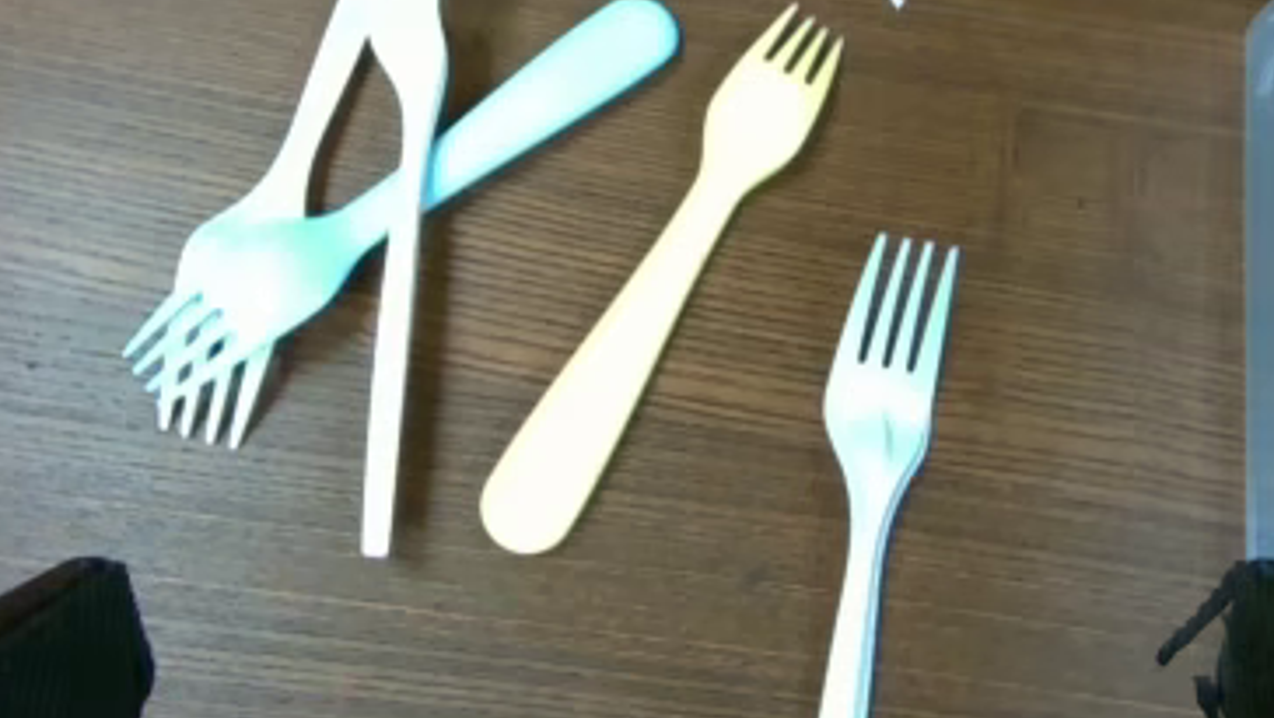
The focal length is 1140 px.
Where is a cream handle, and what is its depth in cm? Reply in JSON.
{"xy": [540, 485], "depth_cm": 26.6}
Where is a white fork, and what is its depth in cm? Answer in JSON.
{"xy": [883, 380], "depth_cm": 28.2}
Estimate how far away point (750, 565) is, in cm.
26.7
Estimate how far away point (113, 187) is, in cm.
28.3
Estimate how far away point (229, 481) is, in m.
0.262
